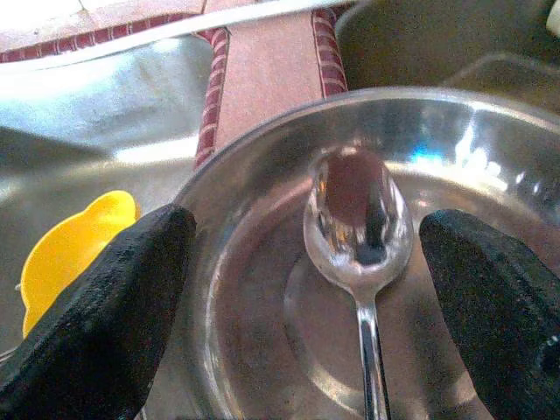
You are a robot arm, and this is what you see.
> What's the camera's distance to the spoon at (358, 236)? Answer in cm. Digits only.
12.7
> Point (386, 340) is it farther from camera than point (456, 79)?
No.
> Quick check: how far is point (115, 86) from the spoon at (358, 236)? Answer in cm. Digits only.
31.2
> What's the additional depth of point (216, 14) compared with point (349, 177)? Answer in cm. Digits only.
13.8
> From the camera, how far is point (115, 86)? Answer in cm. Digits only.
34.0
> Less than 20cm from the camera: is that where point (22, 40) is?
No.
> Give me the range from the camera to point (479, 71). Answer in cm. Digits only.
31.4
